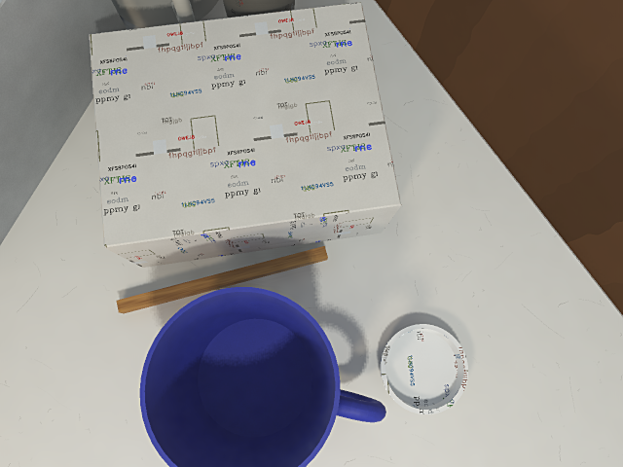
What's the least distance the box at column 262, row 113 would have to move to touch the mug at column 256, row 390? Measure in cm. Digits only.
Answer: 3
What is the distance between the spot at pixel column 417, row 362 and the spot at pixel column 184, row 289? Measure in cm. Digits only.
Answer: 16
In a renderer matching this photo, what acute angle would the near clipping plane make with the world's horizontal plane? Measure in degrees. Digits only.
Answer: 12
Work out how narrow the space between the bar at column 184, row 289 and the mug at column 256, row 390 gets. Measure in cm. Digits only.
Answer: 2
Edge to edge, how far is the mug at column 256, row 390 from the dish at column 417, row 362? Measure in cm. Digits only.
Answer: 2
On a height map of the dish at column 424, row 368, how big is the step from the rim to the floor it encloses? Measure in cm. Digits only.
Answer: 1
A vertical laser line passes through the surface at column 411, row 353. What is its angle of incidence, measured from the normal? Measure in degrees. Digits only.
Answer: 0
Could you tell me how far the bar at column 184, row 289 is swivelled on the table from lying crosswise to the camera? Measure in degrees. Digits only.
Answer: 15
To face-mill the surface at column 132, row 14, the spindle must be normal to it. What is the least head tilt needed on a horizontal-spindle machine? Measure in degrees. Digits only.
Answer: 2
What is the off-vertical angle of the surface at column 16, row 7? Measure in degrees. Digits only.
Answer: 0
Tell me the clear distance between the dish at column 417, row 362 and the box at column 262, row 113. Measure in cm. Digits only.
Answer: 6
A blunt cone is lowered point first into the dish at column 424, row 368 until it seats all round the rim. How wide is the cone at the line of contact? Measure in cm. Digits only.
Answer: 5
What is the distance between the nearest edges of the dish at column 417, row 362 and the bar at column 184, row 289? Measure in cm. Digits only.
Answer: 7
